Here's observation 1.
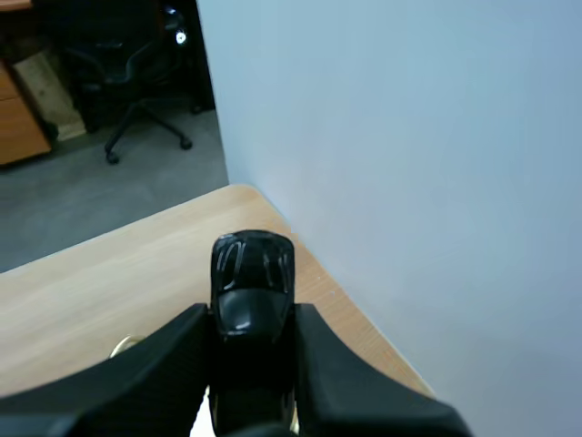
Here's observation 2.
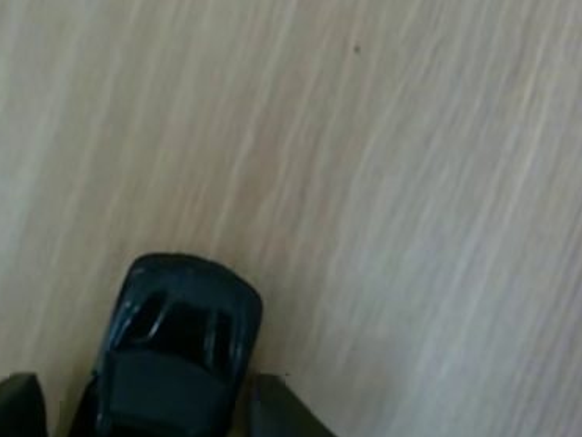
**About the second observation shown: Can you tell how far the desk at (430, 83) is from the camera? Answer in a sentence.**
The camera is separated from the desk at (430, 83) by 132 mm.

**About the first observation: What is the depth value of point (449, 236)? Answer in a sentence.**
Relative to the camera, point (449, 236) sits at a depth of 272 mm.

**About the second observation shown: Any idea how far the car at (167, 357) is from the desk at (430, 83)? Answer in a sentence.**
The segment joining the car at (167, 357) and the desk at (430, 83) has a length of 78 mm.

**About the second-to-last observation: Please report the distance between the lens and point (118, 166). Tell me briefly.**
From the lens, point (118, 166) is about 1771 mm away.

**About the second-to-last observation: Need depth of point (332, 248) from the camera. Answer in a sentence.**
From where the picture was taken, point (332, 248) is about 461 mm away.

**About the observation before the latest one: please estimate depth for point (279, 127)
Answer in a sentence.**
The distance from the camera to point (279, 127) comes out to 459 mm.

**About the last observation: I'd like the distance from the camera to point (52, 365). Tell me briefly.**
Point (52, 365) is at a depth of 120 mm.

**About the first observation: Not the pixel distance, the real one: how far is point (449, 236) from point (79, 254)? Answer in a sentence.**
The direct distance between point (449, 236) and point (79, 254) works out to 508 mm.

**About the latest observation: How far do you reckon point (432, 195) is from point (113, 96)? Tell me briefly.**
distance from point (432, 195) to point (113, 96) is roughly 69 mm

